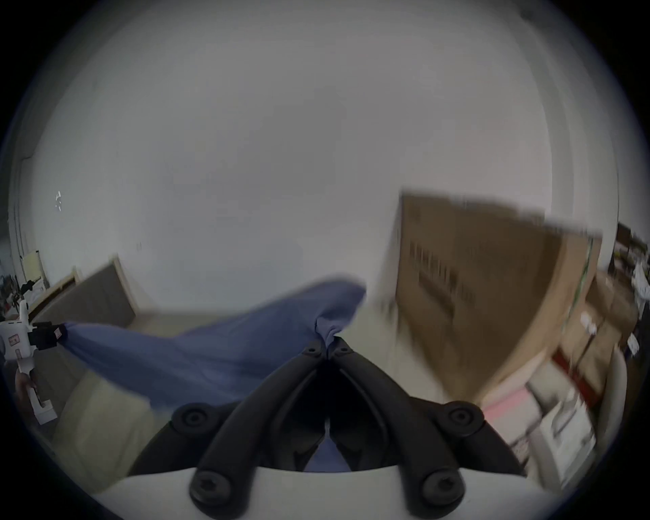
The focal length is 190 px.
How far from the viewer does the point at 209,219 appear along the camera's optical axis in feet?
2.174

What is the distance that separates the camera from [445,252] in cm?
43.2

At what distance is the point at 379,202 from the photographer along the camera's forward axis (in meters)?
0.692

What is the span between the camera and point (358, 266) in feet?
2.592

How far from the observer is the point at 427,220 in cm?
50.3

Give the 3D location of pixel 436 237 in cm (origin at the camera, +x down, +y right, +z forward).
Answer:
(-6.3, 30.6, 46.8)

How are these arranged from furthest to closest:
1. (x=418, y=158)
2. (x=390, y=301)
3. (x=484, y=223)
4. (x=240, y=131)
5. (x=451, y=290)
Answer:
(x=390, y=301) > (x=418, y=158) > (x=240, y=131) > (x=451, y=290) > (x=484, y=223)

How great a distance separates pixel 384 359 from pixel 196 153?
974 millimetres

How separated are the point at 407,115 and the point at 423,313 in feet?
2.400

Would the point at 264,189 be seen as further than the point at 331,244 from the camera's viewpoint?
No

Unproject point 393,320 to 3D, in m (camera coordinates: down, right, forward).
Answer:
(0.224, 0.257, 0.670)

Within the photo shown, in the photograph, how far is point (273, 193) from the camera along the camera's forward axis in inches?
25.63

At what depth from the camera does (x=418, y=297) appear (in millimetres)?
598

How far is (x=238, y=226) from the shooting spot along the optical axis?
2.252ft

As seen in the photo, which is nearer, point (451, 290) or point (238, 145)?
point (451, 290)

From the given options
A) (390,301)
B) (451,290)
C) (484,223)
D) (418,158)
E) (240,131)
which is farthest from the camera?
(390,301)

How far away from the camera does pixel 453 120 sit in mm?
549

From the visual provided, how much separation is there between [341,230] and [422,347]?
508mm

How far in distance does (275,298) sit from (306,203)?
0.429 m

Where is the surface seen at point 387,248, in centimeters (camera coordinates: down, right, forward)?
(-4.9, 25.7, 76.7)

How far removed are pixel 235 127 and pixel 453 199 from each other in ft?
2.410

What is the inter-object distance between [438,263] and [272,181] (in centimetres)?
60.3

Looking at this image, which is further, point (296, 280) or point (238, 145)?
point (296, 280)
